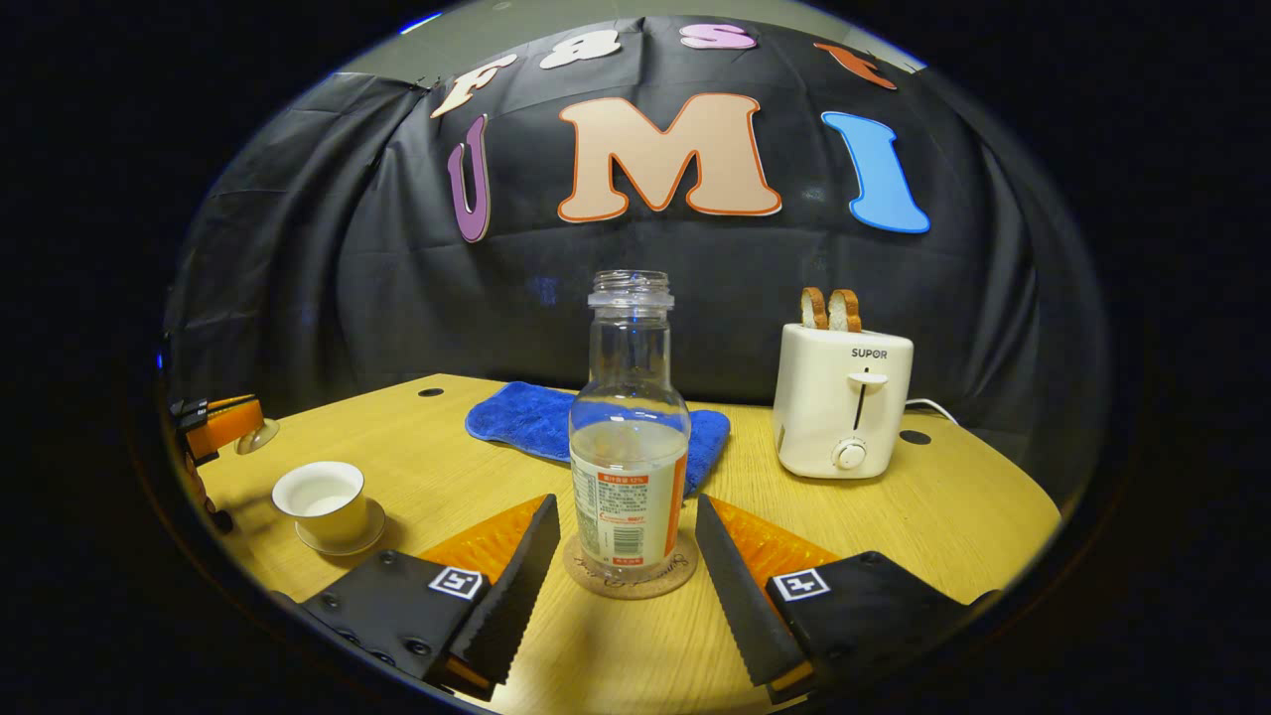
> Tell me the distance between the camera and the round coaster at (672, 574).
17 centimetres
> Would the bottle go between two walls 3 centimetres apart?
No
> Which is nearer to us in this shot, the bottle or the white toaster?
The bottle
